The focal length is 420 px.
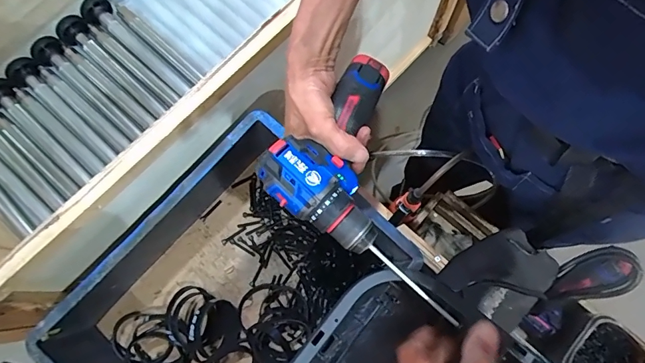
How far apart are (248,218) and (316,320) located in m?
0.223

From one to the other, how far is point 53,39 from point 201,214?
562 millimetres

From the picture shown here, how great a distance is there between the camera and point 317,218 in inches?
16.32

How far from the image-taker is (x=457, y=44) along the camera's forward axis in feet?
4.792

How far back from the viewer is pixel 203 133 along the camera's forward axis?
2.225ft

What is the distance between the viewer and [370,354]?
45.9cm

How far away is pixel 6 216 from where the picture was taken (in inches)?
33.25

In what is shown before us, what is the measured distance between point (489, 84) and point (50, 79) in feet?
3.016

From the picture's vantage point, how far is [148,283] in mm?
745

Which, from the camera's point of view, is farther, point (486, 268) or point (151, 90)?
point (151, 90)

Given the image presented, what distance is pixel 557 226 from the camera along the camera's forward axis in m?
0.499

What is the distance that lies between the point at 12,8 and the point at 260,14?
1.757ft

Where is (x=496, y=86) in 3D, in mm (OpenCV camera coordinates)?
(181, -98, 433)

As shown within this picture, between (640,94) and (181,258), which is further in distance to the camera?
(181,258)

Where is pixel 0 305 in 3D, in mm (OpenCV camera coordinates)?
(-415, 160, 536)

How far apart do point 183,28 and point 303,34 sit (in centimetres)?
69.7

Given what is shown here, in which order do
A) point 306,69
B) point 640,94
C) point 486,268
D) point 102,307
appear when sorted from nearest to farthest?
point 640,94 < point 306,69 < point 486,268 < point 102,307

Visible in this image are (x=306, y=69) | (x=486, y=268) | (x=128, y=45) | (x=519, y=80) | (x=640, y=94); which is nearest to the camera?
(x=640, y=94)

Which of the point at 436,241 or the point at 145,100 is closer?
the point at 436,241

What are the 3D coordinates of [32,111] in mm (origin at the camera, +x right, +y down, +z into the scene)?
(-623, -151, 895)

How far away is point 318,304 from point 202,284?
0.693ft

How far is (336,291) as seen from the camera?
0.746m

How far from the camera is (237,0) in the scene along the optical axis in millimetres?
1043
